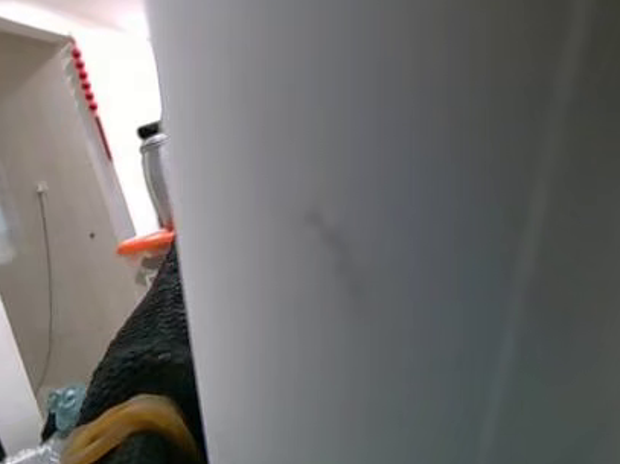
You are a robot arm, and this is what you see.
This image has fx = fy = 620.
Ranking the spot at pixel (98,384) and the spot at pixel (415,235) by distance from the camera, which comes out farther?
spot at pixel (98,384)

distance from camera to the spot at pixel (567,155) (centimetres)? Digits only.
4.7

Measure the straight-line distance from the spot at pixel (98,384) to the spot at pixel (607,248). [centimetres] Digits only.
5.6

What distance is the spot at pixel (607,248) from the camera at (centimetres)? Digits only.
5.0

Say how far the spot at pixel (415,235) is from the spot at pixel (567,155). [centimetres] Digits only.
1.3

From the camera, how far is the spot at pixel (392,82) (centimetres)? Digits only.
4.6

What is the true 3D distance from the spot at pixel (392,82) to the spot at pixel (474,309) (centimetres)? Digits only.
2.1

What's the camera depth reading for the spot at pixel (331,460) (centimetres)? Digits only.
6.5

